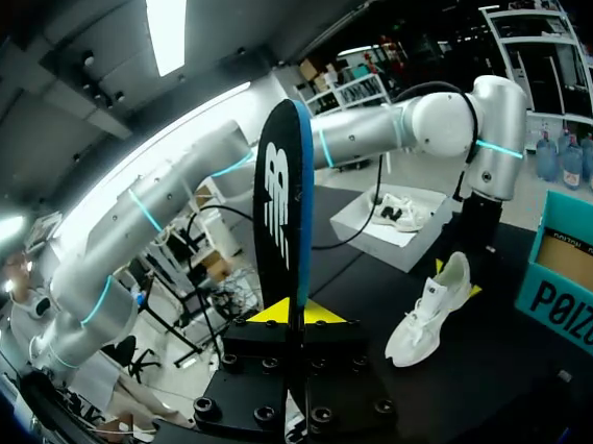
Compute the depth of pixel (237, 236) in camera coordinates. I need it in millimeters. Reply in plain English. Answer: Relative to the camera, pixel (237, 236) sits at a depth of 1569 millimeters.
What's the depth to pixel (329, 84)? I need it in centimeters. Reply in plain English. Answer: The range from the camera to pixel (329, 84) is 375.2 centimeters.
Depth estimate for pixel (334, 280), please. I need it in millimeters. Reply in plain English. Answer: The estimated depth of pixel (334, 280) from the camera is 726 millimeters.
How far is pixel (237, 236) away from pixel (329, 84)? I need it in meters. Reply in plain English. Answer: Pixel (237, 236) and pixel (329, 84) sit about 3.733 meters from each other.
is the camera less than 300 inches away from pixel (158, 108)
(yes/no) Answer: yes
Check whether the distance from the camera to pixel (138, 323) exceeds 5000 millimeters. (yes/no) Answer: no
